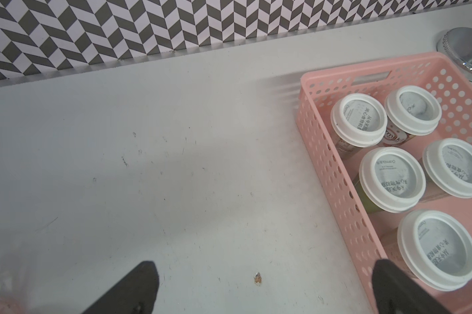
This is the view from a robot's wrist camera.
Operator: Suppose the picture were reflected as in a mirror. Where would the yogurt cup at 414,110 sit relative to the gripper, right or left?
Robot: Left.
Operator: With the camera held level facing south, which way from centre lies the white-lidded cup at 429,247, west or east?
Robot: West.
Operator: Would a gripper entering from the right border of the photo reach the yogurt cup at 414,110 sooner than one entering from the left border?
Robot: Yes.
